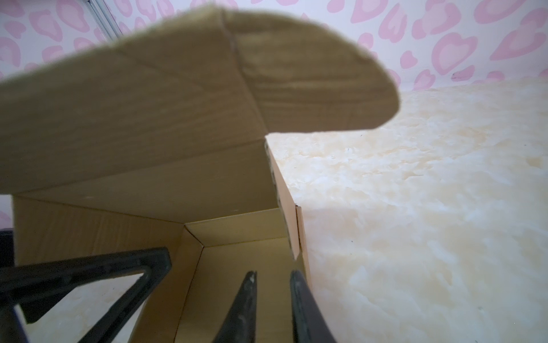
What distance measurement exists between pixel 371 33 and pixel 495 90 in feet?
0.85

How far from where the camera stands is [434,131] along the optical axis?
32.8cm

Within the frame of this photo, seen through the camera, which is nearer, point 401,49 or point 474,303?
point 474,303

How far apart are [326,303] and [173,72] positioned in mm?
216

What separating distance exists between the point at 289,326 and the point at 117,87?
21.5cm

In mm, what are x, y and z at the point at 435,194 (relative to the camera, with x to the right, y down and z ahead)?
(207, 26, 243)

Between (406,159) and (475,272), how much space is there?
159 millimetres

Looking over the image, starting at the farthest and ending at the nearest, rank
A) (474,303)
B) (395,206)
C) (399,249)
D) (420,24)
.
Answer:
(420,24) → (395,206) → (399,249) → (474,303)

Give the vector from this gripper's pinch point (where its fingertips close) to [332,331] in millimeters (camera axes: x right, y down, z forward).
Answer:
(55, 83, 77)

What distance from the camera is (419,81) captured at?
0.46 metres

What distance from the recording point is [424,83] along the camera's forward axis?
0.45 meters

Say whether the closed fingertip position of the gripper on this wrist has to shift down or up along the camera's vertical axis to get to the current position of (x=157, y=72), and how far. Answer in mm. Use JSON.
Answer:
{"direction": "up", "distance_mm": 71}

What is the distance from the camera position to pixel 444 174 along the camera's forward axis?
261mm

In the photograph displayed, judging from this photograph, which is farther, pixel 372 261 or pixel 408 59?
pixel 408 59

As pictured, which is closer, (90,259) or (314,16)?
(90,259)

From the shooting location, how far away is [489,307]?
0.16 meters

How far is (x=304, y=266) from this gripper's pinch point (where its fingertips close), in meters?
0.10

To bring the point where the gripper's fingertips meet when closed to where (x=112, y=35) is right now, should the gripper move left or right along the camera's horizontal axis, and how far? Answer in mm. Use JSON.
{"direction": "left", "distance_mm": 500}

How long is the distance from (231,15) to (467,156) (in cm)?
37.2

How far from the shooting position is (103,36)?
0.60 m

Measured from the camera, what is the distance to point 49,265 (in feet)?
0.26

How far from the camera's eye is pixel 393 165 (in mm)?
295

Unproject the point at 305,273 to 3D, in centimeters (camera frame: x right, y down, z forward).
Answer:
(3.1, 8.7, 17.6)

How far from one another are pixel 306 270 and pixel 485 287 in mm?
157

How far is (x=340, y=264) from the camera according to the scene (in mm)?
211

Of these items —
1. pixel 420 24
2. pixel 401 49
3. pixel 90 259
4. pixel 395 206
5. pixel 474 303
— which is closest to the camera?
pixel 90 259

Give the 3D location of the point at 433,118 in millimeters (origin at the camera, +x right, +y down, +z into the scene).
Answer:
(296, -92, 351)
